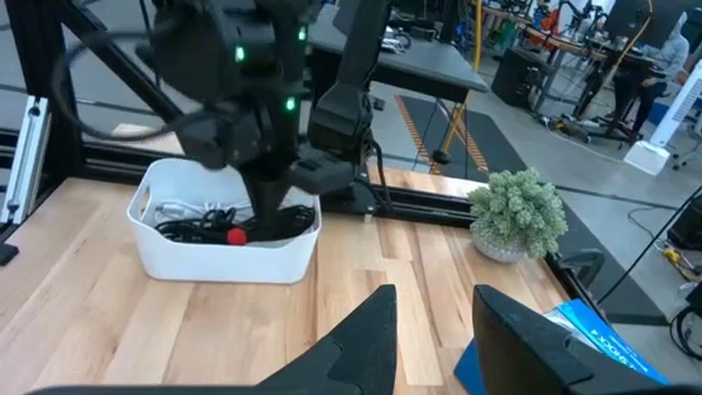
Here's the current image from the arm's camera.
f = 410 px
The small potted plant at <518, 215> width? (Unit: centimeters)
Roughly 13.1 centimeters.
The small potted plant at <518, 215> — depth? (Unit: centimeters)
57.5 centimeters or so.
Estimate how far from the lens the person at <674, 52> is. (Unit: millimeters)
Approximately 4097 millimeters.
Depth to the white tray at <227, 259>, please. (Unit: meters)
That's 0.441 meters.
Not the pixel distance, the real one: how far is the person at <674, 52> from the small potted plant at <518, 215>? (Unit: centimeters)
~473.1 centimeters
